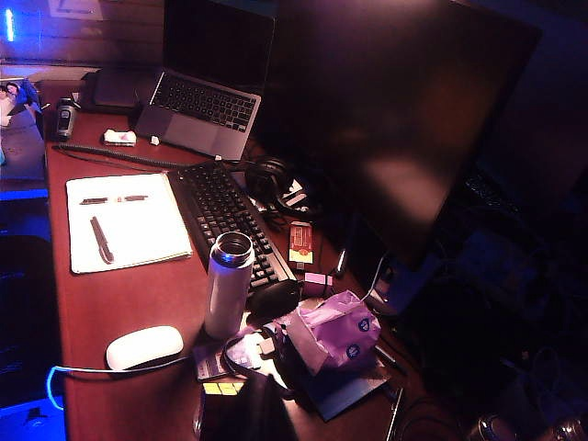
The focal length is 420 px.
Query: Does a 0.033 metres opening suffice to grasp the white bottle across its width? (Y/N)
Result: N
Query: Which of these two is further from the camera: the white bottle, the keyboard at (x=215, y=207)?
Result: the keyboard
